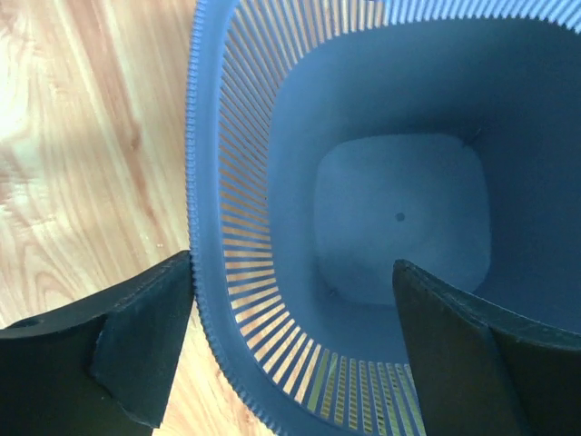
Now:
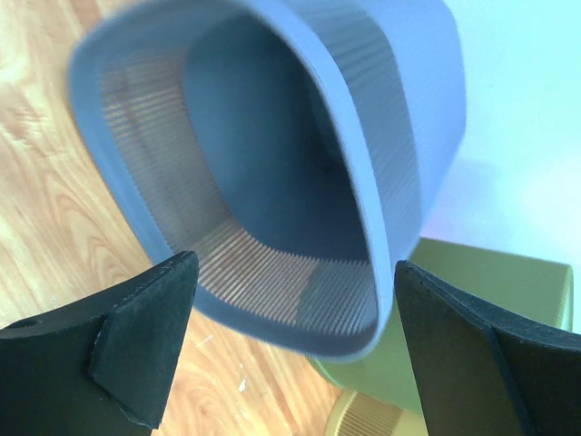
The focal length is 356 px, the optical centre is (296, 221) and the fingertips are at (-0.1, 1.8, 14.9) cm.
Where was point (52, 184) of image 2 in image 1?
[31, 260]
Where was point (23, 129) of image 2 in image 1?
[5, 192]
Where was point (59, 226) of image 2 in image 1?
[33, 311]
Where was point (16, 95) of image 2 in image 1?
[2, 152]
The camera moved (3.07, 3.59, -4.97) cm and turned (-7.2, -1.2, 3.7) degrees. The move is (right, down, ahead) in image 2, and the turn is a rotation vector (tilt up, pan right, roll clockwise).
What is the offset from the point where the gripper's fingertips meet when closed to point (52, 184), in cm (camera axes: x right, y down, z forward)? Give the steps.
Same point in image 1: (31, 260)
Lens distortion: small
With the camera's turn undone = (31, 260) rotated by (7.2, 1.2, -3.7) degrees = (46, 231)
Shift in y = 231 − 184 = 47 px
Pixels from centre = 231 − 221 = 10 px
Depth = (focal length × move down − pixels from centre × move ahead) / shift = (356 × 3.59 − 10 × (-4.97)) / 47 = (1278.04 − (-49.7)) / 47 = 1327.74 / 47 = 28.2 cm
Right of the camera ≈ -19.6 cm
Down from the camera ≈ -2.9 cm
Offset = (right, down, depth) − fingertips = (-19.6, -2.9, 28.2) − (-0.1, 1.8, 14.9) = (-19.5, -4.7, 13.3) cm
Is that point where the fingertips would close? no
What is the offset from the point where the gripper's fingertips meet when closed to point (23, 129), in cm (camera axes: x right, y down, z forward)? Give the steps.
Same point in image 1: (5, 192)
Lens distortion: small
With the camera's turn undone = (5, 192) rotated by (7.2, 1.2, -3.7) degrees = (10, 166)
Shift in y = 166 − 129 = 37 px
Pixels from centre = 166 − 221 = -55 px
Depth = (focal length × move down − pixels from centre × move ahead) / shift = (356 × 3.59 − (-55) × (-4.97)) / 37 = (1278.04 − 273.35) / 37 = 1004.69 / 37 = 27.2 cm
Right of the camera ≈ -21.2 cm
Down from the camera ≈ -7.2 cm
Offset = (right, down, depth) − fingertips = (-21.2, -7.2, 27.2) − (-0.1, 1.8, 14.9) = (-21.1, -9.0, 12.3) cm
Is that point where the fingertips would close? no
